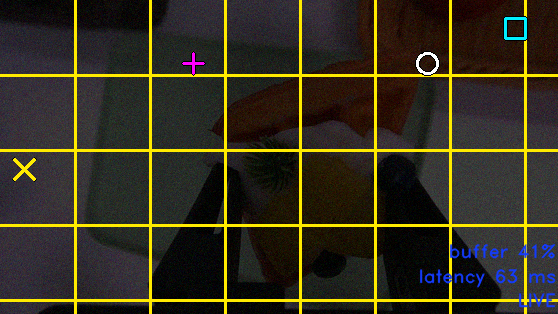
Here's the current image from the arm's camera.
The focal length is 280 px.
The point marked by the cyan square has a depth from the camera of 262 mm.
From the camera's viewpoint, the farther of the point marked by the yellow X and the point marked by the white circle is the point marked by the yellow X.
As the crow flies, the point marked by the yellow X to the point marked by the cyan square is 613 mm.
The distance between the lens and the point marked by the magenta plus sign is 341 mm.
